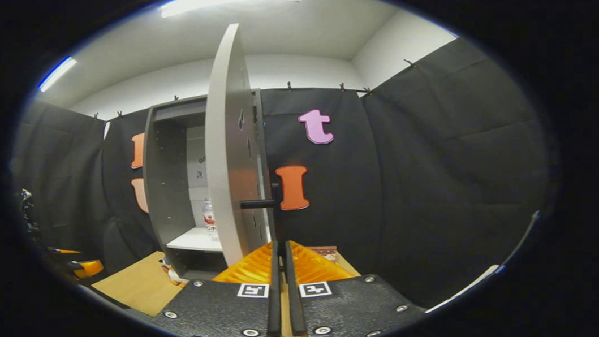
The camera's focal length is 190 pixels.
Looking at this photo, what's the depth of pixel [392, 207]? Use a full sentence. In this image, the depth of pixel [392, 207] is roughly 1120mm.
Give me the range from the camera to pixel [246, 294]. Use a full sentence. The estimated depth of pixel [246, 294] from the camera is 59mm.
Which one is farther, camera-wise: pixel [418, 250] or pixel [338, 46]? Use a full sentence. Of pixel [418, 250] and pixel [338, 46], the one sitting further away is pixel [338, 46].
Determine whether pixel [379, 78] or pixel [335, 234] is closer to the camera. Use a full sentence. Between pixel [379, 78] and pixel [335, 234], the one more in the foreground is pixel [335, 234].
